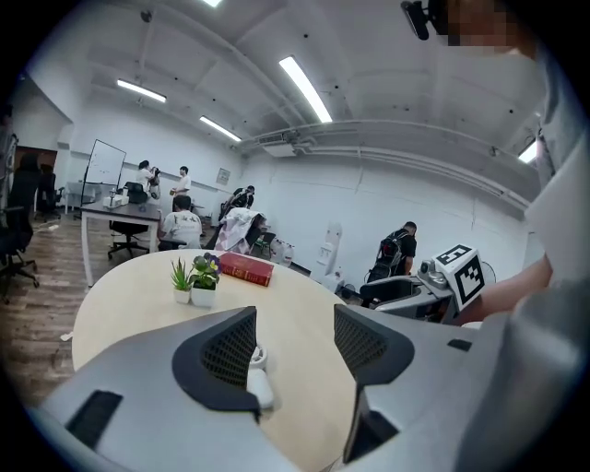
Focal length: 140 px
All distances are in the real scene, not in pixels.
* **Distance (point (291, 159), point (269, 123)):** 4.0ft.
* **Distance (point (219, 285), point (406, 202)):** 10.3ft.
* **Distance (point (412, 210), point (279, 274)):** 9.2ft.
* **nearest to cam (point (291, 159)|point (412, 210)):** Point (412, 210).
